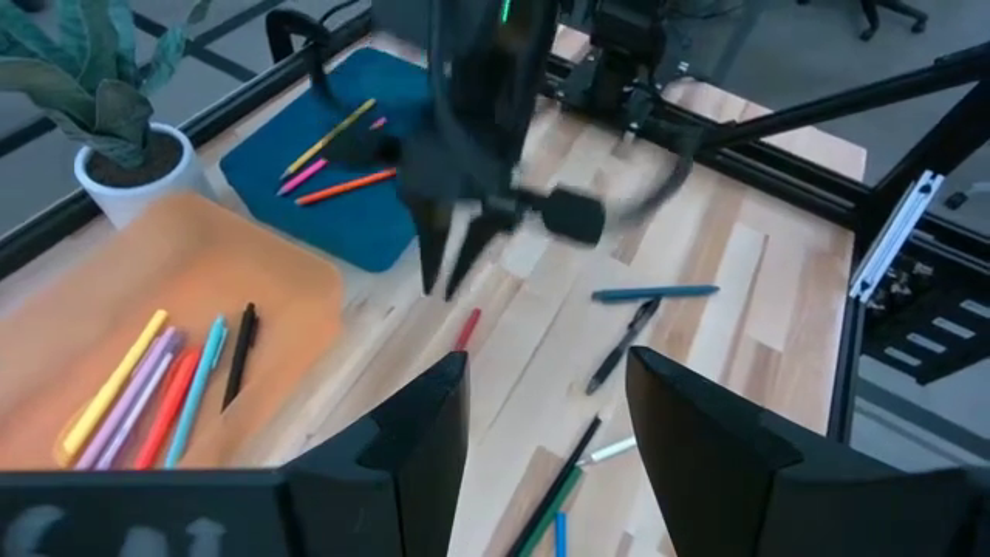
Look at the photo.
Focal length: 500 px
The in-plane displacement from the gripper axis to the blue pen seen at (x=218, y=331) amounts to 25.9 cm to the left and 13.4 cm down.
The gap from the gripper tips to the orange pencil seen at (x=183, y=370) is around 41.3 cm.
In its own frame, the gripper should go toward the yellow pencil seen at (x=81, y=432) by 33.0 cm to the left and 18.0 cm down.
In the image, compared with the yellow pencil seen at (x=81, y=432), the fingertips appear higher.
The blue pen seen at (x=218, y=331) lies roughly 41.8 cm from the fingertips.
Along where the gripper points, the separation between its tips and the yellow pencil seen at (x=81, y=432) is 21.9 cm.
